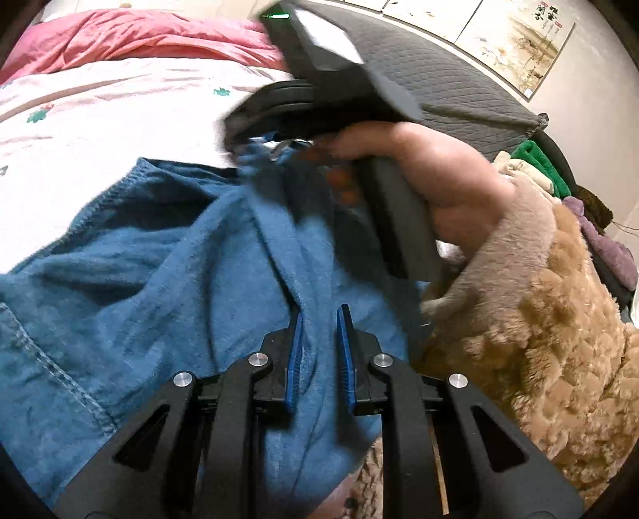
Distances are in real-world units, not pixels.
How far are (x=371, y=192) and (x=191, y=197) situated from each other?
0.353 ft

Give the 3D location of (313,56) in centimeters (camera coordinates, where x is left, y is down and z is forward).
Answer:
(0.3, -10.8, 10.1)

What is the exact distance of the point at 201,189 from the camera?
0.434ft

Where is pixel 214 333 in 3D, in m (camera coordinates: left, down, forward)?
(0.046, 0.034, 0.097)

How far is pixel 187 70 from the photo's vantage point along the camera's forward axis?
1.018 ft

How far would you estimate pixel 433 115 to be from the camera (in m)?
1.10

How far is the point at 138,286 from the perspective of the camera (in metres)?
0.09

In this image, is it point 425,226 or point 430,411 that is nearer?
point 430,411

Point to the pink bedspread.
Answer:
(146, 38)

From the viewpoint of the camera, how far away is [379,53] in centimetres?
112.6

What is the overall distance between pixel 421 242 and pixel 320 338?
7.9 cm

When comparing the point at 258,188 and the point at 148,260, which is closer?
the point at 148,260

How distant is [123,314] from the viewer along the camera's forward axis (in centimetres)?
7.8

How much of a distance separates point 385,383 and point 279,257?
8.1 cm

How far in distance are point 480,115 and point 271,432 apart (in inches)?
58.57

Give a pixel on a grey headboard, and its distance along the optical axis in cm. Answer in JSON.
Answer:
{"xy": [459, 92], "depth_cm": 97.2}

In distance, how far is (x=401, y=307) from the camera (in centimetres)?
17.7

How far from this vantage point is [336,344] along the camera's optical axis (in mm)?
127

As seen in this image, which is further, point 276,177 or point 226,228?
point 276,177
